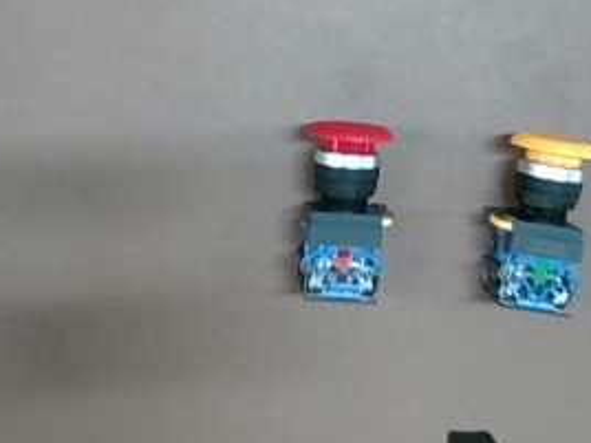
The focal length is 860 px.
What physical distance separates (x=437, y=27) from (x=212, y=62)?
10.4cm

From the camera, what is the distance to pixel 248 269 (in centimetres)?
40.1

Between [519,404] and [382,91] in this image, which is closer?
[382,91]

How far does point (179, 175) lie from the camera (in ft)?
1.285

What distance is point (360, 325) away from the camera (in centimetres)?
40.9

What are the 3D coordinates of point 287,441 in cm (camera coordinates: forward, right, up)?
(41.5, -0.4, -10.3)

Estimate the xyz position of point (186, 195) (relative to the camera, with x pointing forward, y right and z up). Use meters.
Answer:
(0.393, -0.051, 0.013)

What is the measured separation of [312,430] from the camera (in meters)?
0.415

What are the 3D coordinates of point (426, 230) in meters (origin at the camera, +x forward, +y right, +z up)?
(0.404, 0.061, -0.003)

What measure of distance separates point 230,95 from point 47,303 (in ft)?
0.421

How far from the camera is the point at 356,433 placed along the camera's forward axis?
416 mm

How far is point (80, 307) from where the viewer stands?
0.398 m

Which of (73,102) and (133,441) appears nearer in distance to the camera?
(73,102)

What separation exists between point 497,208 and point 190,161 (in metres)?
0.144

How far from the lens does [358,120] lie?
394 mm

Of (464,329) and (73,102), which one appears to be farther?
(464,329)

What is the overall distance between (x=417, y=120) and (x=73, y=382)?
0.661ft

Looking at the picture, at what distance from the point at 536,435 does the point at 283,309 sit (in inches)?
5.34

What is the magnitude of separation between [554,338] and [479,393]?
44mm

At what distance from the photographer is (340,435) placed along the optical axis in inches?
16.38

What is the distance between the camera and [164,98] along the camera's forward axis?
0.386 meters
